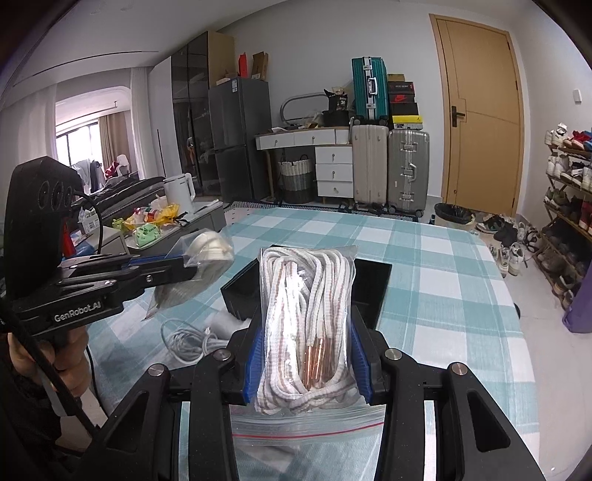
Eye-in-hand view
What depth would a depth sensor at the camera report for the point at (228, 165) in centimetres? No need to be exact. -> 219 cm.
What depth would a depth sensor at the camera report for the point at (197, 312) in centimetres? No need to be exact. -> 32 cm.
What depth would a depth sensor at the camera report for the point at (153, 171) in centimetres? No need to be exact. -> 270 cm.
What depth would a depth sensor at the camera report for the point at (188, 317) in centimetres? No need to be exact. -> 31 cm.
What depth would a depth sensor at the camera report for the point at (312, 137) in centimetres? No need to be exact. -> 180 cm.
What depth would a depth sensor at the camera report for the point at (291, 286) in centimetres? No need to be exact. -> 12 cm.
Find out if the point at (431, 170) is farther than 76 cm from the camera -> Yes.
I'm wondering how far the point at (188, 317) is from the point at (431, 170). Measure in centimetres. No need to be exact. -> 230 cm.
